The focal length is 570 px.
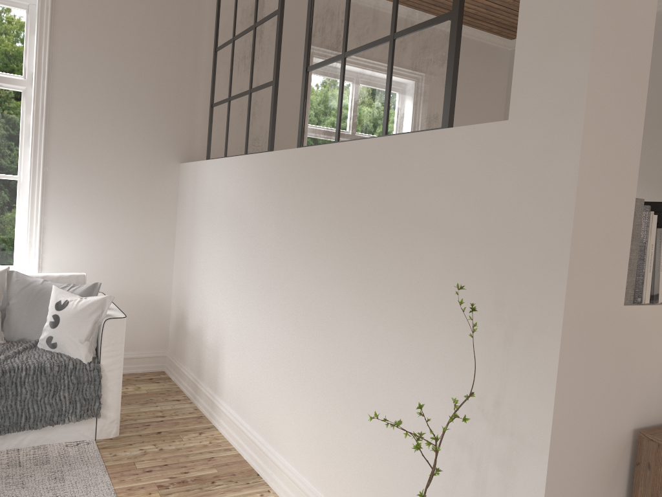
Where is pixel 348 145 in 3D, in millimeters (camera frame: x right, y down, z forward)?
(68, -390, 2181)

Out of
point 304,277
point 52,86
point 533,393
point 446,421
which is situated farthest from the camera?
point 52,86

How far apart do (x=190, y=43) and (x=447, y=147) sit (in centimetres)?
303

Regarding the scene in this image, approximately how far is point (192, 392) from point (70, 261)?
123 centimetres

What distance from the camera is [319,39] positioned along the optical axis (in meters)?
2.68

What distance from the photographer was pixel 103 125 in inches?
154

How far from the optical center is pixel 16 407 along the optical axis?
2.72 meters

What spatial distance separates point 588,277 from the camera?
1.37m

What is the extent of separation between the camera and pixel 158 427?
3178mm

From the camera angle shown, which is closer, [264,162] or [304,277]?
[304,277]

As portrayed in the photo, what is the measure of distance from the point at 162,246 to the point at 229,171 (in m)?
1.17

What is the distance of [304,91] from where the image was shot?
2.77m

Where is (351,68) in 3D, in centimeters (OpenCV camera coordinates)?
(9, -76, 242)

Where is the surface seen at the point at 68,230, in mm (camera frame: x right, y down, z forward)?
(-1760, -119, 3849)

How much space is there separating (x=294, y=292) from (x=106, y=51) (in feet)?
8.00

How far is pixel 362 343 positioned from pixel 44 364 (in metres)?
1.71

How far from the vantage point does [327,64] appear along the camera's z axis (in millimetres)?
2595

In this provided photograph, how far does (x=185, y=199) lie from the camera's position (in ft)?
13.2

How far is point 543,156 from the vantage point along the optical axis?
1402 mm

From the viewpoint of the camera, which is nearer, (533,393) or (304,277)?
(533,393)

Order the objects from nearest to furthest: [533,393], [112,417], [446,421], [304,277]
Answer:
1. [533,393]
2. [446,421]
3. [304,277]
4. [112,417]

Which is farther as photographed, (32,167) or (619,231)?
(32,167)

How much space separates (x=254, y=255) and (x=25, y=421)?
4.40ft
